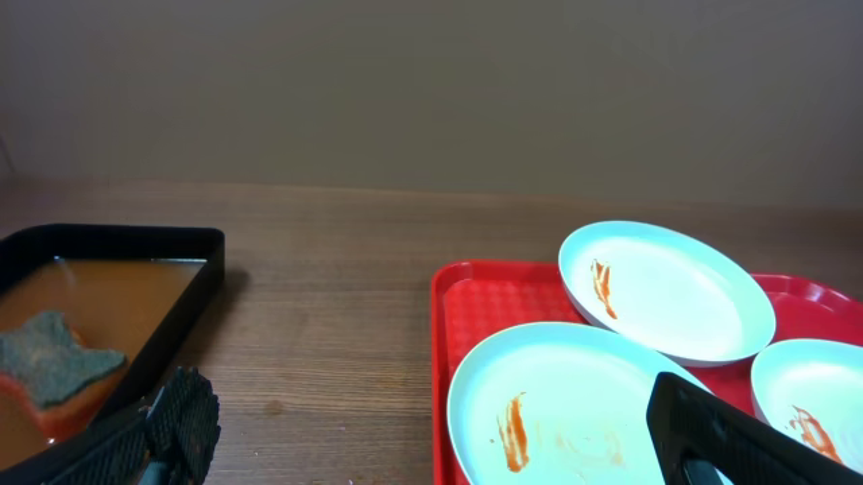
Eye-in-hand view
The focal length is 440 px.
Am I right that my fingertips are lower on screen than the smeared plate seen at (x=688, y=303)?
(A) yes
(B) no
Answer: A
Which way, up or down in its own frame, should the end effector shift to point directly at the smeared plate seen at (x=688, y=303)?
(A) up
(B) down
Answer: B
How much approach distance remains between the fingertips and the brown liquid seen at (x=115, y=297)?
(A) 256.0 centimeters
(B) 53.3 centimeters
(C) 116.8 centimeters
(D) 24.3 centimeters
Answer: D
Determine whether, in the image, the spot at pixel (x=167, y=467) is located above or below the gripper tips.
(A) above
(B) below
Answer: B
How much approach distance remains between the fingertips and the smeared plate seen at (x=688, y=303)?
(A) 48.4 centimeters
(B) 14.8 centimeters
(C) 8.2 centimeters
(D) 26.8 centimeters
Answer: D
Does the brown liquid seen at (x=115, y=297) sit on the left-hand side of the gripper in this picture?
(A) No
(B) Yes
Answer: B
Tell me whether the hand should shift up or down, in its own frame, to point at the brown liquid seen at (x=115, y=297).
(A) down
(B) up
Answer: A
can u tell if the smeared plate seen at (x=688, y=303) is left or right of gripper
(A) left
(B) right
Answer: B
